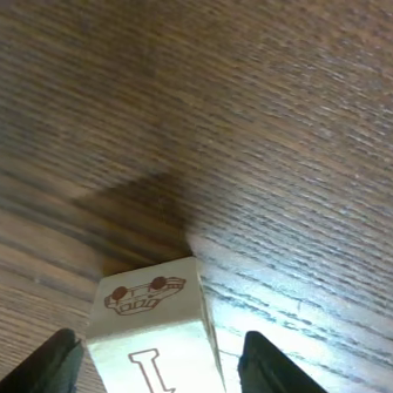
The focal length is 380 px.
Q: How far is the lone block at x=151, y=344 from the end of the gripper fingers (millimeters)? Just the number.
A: 4
